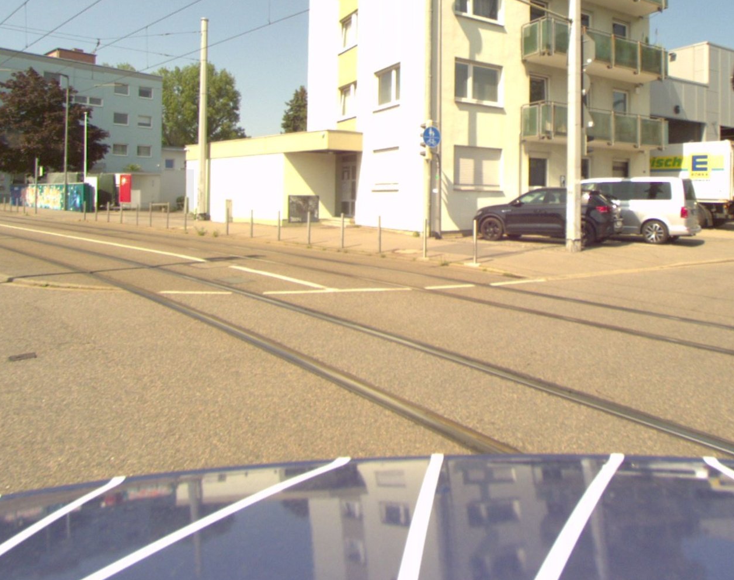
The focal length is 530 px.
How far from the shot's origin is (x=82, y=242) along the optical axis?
17.0m

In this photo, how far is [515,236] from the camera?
1432 centimetres

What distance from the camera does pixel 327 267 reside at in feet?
38.5

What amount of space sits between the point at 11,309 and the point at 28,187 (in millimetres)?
43352

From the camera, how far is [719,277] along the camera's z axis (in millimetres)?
10419

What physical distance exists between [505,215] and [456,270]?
4.39 m

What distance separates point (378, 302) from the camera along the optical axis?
8.05 meters

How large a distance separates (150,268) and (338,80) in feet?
40.9

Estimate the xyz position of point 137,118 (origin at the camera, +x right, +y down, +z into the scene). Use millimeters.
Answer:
(-24846, -19158, 60179)

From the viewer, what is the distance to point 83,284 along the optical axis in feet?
32.5

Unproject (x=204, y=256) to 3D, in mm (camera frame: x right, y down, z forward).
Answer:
(-3865, -918, 13873)

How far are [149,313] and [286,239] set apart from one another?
9.76m

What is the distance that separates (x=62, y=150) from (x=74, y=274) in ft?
132

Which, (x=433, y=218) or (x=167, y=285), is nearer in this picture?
(x=167, y=285)

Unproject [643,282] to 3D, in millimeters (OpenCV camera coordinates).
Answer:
(5306, -100, 9661)

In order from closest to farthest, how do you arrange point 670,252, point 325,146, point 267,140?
point 670,252, point 325,146, point 267,140

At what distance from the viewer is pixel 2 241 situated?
17.6 meters

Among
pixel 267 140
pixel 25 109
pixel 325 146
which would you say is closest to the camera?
pixel 325 146

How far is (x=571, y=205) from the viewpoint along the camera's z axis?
12010mm

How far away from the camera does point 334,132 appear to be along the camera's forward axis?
70.0ft

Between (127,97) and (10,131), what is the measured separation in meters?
16.9

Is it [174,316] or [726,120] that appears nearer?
[174,316]

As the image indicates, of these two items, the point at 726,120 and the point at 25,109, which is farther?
the point at 25,109
